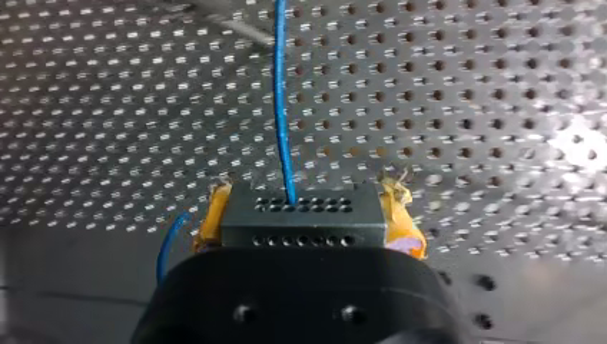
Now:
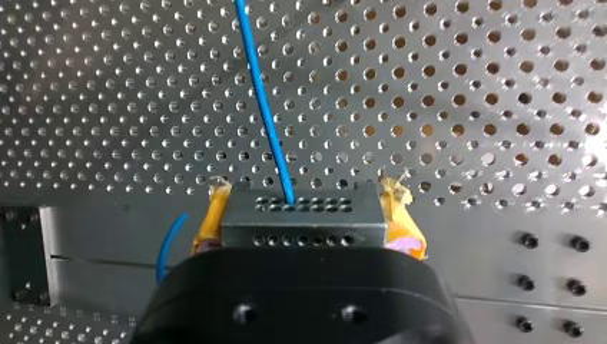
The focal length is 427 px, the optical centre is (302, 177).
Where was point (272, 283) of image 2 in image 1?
on the gripper
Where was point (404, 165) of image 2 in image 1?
hidden
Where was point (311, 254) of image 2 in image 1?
on the gripper
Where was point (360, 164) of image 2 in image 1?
hidden
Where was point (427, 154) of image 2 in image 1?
hidden
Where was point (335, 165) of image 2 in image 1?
hidden
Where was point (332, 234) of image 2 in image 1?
on the gripper
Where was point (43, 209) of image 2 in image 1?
out of view
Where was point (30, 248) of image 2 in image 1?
out of view
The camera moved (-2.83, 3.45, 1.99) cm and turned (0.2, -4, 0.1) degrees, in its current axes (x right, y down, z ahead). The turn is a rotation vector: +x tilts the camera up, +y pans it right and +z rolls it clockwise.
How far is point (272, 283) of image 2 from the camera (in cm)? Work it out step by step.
Same point in image 1: it moves with the camera, so can't triangulate
Depth ≈ 7.9 cm
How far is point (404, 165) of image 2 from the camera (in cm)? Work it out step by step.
Same point in image 1: hidden, so can't triangulate
Depth ≈ 30.8 cm
